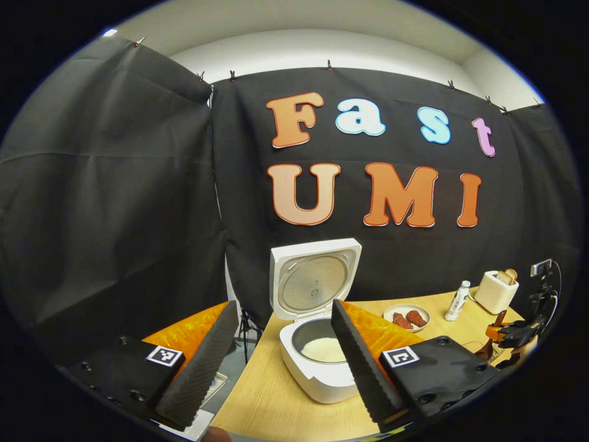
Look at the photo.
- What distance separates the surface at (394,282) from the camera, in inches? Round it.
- Approximately 35 in.
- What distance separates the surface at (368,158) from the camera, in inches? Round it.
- Approximately 32 in.
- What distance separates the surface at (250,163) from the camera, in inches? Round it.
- Approximately 36 in.
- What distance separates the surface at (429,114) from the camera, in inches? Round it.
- Approximately 27 in.
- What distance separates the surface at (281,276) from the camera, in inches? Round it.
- Approximately 17 in.
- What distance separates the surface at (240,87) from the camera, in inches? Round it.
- Approximately 33 in.
